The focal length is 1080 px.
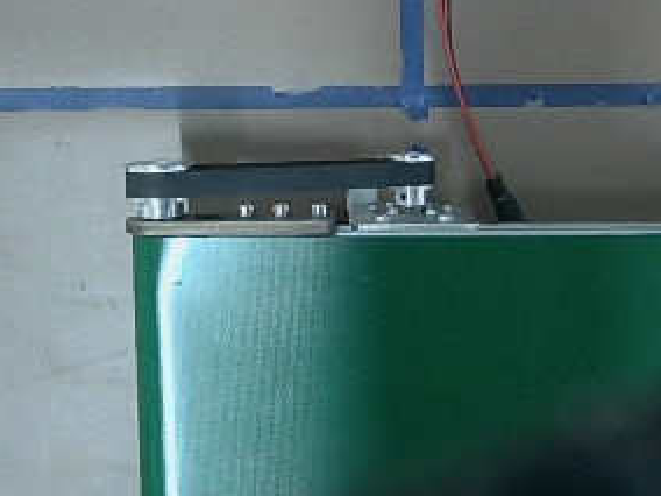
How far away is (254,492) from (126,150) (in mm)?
161

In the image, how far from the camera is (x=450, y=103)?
18.75 inches

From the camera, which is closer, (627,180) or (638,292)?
(638,292)

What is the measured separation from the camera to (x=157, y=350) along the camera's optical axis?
0.424 m

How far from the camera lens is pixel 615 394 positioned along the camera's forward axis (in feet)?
1.386

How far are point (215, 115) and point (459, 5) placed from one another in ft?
0.388

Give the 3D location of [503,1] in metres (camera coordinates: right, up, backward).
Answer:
(0.076, 0.108, -0.468)

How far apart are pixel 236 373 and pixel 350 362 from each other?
0.045 metres

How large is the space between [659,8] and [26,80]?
281 millimetres

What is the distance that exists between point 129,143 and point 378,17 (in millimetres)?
124

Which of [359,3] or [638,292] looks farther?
[359,3]

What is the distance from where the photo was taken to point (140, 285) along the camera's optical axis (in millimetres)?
422

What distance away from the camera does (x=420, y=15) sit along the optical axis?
1.539 feet

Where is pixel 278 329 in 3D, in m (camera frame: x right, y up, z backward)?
(-0.020, -0.031, -0.420)

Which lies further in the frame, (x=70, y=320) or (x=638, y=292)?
(x=70, y=320)

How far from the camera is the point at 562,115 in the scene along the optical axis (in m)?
0.477

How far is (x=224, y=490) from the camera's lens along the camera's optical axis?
0.430m

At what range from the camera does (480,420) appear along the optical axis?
425 mm

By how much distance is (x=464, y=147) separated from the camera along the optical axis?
18.88 inches

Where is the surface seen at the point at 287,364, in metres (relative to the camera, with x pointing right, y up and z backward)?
(-0.017, -0.045, -0.422)

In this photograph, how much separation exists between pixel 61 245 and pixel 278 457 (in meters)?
0.146
